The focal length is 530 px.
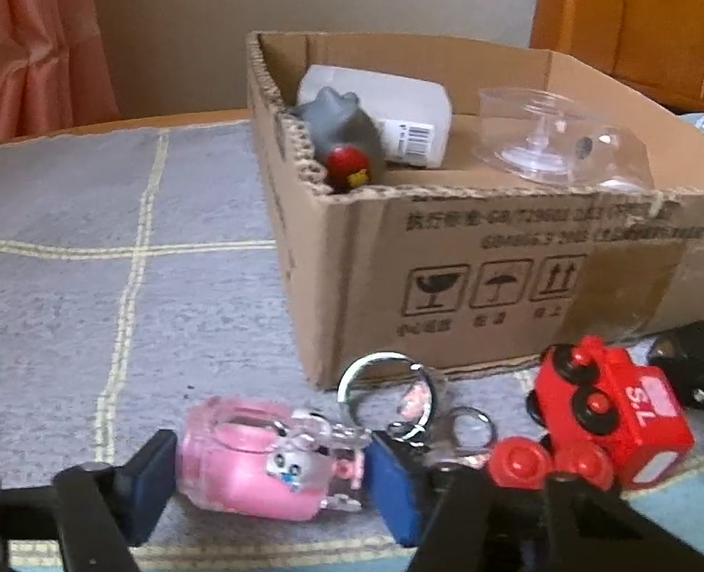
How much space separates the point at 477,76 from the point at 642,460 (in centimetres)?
31.6

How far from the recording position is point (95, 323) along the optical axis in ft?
0.63

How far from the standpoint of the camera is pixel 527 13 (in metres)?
0.86

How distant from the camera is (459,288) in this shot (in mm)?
164

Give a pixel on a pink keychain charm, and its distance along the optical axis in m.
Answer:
(259,465), 0.124 m

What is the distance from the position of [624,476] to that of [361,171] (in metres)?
0.15

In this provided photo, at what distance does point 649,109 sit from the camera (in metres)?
0.29

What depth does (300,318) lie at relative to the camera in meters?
0.18

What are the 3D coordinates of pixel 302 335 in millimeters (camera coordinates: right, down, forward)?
(-17, 17, 179)

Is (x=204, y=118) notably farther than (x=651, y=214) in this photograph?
Yes

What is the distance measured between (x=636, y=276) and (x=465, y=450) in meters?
0.10

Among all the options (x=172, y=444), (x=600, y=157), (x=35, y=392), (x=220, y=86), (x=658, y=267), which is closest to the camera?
(x=172, y=444)

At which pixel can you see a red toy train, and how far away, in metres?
(614,408), 0.153 metres

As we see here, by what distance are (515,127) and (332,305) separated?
7.95 inches

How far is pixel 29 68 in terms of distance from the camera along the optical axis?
17.76 inches

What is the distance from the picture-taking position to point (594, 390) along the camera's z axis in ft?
0.52

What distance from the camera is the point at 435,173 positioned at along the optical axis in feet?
0.93

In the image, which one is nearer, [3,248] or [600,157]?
[3,248]

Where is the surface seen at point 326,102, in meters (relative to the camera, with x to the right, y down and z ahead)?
(-0.009, -0.075, 0.207)
